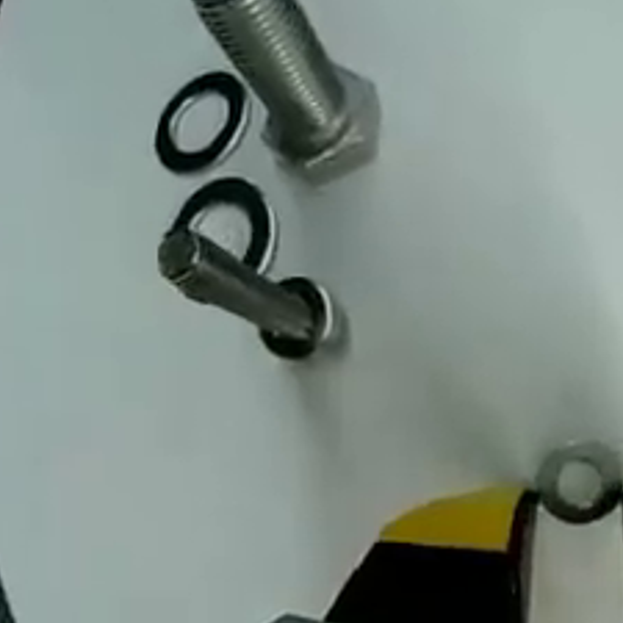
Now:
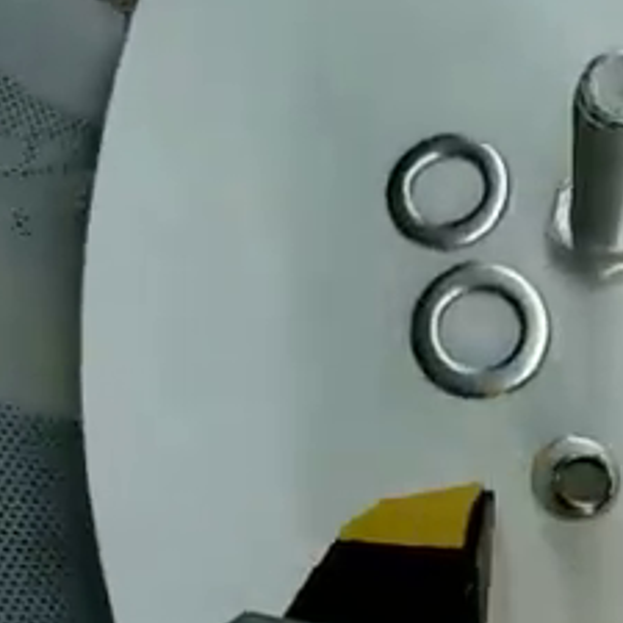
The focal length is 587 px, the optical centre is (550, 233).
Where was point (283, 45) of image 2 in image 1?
[94, 47]
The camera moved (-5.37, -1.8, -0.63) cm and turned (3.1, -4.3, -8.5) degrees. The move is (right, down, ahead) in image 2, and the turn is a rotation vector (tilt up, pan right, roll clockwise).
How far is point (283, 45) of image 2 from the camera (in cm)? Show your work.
Same point in image 1: (94, 47)
Lens distortion: too large to triangulate
Depth by eye ≈ 18.9 cm
